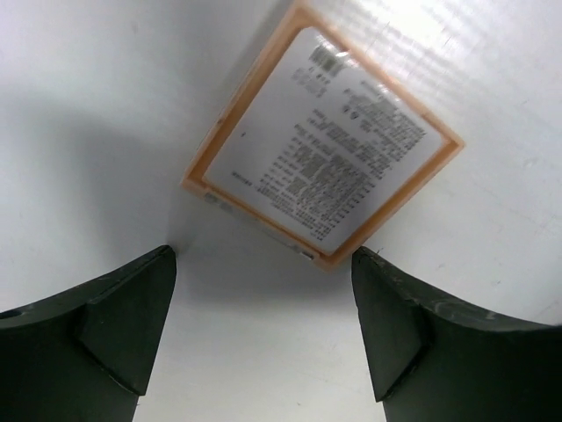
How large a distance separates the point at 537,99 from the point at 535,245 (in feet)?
0.212

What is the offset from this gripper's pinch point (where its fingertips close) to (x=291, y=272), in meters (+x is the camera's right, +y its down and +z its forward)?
(0.013, 0.009, 0.005)

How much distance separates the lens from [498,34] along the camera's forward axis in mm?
103

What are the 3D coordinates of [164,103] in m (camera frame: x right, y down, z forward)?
(-0.037, -0.037, 0.115)

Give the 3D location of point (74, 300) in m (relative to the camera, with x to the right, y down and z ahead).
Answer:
(-0.050, 0.021, 0.085)

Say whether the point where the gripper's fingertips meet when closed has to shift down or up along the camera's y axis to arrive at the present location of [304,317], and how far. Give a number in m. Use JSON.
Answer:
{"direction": "down", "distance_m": 0.034}

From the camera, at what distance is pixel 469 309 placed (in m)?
0.080

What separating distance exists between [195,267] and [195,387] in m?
0.093

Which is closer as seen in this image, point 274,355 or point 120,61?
point 120,61

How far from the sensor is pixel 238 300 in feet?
0.537

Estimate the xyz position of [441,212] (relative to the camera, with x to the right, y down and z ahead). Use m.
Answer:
(0.066, -0.001, 0.135)

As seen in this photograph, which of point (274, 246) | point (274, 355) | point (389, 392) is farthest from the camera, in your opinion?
point (274, 355)

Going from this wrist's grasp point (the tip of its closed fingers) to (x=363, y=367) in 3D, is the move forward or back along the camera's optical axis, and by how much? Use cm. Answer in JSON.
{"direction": "forward", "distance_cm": 4.2}

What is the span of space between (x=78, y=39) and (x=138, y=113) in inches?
1.06

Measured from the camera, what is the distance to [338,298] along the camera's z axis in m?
0.162

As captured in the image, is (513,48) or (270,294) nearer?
(513,48)

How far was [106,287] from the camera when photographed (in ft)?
0.308

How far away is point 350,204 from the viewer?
129 millimetres

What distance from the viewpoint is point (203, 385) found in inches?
7.92

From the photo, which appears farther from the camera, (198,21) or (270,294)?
(270,294)

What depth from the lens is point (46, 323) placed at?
0.066 metres

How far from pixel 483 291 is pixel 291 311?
0.090 metres

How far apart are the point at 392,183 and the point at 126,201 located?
0.332ft

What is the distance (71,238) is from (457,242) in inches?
6.39

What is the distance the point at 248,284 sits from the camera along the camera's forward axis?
0.158 m

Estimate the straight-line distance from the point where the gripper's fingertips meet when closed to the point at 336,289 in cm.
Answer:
4.0

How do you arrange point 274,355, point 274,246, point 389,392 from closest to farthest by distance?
1. point 389,392
2. point 274,246
3. point 274,355
